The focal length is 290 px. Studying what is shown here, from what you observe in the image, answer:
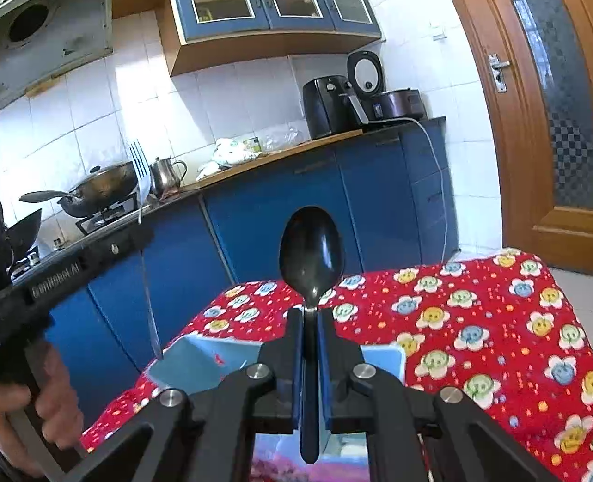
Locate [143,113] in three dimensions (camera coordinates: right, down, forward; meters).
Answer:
(-0.662, -0.547, 1.008)

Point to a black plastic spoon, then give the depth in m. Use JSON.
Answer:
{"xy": [311, 257], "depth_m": 0.124}

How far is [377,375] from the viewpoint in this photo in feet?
0.238

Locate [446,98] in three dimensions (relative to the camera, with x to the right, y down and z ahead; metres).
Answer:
(0.753, -0.730, 1.164)

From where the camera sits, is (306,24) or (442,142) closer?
(306,24)

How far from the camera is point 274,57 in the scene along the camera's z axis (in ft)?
4.127

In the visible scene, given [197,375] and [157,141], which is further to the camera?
[157,141]

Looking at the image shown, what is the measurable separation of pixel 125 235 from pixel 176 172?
98.7 centimetres

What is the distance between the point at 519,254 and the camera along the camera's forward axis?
1.117 ft

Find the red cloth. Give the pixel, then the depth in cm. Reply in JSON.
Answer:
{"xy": [492, 331], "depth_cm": 24.3}

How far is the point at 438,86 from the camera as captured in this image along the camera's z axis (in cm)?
116.2

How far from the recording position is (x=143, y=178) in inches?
8.29

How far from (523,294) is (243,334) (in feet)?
1.280

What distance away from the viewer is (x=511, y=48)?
0.734 m

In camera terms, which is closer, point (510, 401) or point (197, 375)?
point (510, 401)

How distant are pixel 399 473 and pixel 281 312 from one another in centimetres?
39.4

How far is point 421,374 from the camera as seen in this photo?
23.1 centimetres

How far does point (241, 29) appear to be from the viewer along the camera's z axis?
863 millimetres

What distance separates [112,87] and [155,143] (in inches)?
13.85

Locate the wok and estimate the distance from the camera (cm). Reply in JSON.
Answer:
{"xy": [98, 192], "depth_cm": 69.1}
